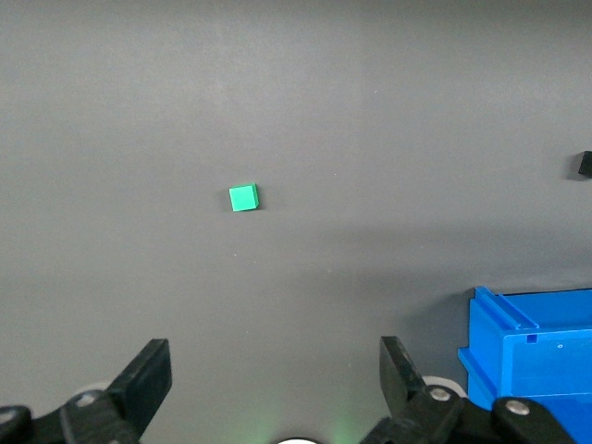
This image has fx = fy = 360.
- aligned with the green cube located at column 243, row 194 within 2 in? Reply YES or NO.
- NO.
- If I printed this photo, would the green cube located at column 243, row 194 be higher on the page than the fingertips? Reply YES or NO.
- YES.
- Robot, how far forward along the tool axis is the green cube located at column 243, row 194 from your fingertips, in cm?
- 40.4 cm.
